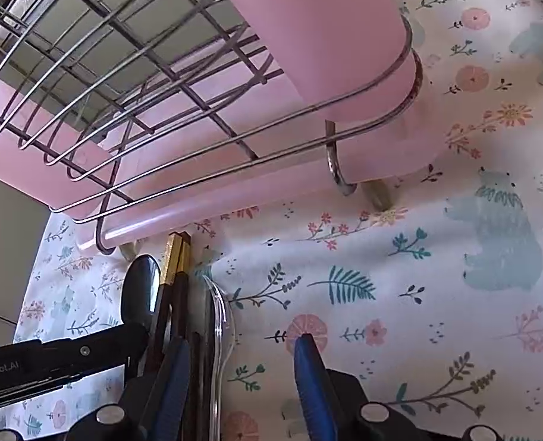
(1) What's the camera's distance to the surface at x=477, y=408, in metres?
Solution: 0.105 m.
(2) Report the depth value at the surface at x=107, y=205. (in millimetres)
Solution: 247 mm.
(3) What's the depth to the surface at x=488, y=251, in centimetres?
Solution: 13.6 cm.
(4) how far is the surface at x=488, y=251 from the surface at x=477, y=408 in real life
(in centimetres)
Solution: 6.5 cm.
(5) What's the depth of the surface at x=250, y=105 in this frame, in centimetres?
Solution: 21.1 cm.
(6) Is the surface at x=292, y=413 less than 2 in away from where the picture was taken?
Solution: No.
